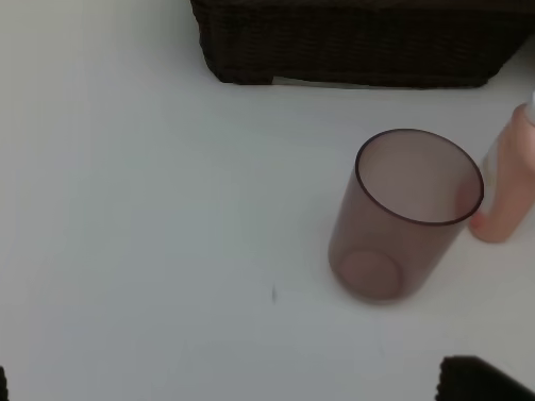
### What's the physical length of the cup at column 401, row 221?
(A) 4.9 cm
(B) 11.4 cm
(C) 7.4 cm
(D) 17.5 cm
B

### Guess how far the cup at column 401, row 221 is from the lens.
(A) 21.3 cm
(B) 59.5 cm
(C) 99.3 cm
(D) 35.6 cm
D

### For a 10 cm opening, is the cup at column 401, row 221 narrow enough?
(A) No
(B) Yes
B

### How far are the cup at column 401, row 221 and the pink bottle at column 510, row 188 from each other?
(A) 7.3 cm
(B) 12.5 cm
B

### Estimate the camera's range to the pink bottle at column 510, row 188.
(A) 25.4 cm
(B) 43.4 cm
B

